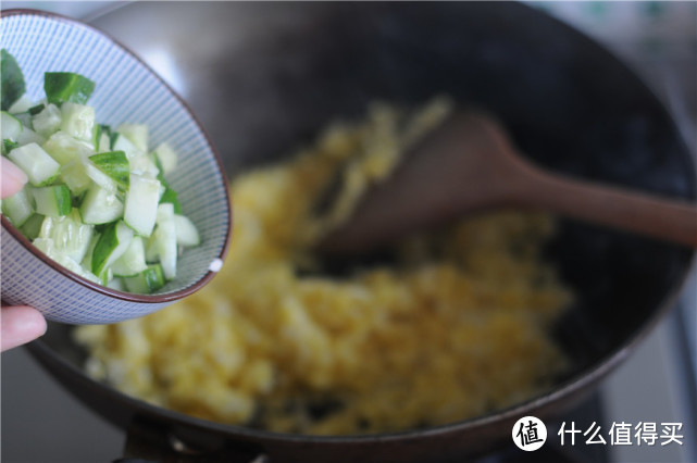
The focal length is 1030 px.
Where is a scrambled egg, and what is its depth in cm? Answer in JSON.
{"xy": [355, 317], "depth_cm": 47.2}
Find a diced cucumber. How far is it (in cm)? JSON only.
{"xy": [166, 239], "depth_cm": 33.4}
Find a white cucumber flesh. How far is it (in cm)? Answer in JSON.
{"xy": [141, 203], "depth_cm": 32.1}
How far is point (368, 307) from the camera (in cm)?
48.1
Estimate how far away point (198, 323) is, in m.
0.46
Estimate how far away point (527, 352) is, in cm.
48.0
